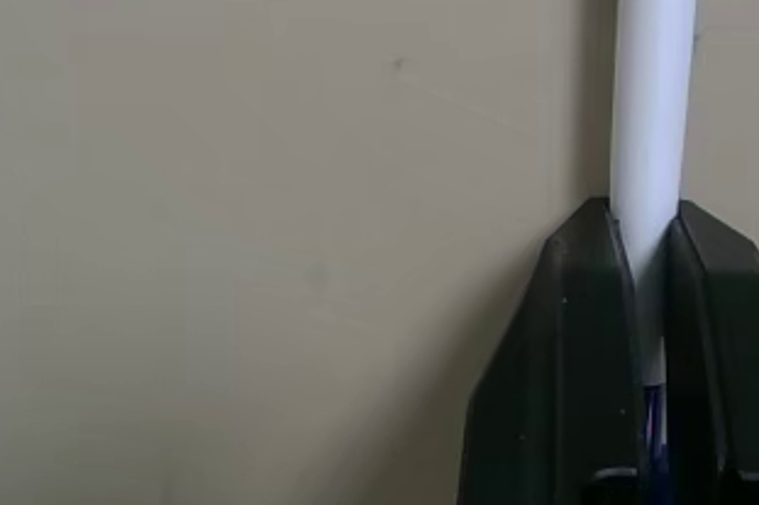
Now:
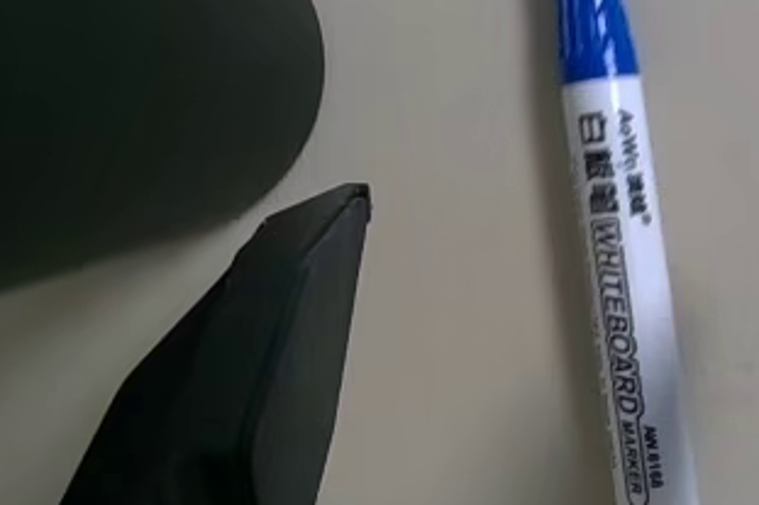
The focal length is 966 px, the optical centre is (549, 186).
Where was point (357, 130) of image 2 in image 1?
out of view
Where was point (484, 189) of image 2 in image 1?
out of view
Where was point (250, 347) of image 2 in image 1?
on the gripper
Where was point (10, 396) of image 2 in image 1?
out of view
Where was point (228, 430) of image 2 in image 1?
on the gripper
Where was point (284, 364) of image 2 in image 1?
on the gripper
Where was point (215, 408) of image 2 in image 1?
on the gripper
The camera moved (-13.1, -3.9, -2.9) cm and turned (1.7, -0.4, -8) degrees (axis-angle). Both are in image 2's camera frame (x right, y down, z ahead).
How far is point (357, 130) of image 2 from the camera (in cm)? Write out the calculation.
Same point in image 1: out of view, so can't triangulate
Estimated depth ≈ 16.6 cm
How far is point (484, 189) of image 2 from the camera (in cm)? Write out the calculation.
Same point in image 1: out of view, so can't triangulate
Estimated depth ≈ 16.3 cm
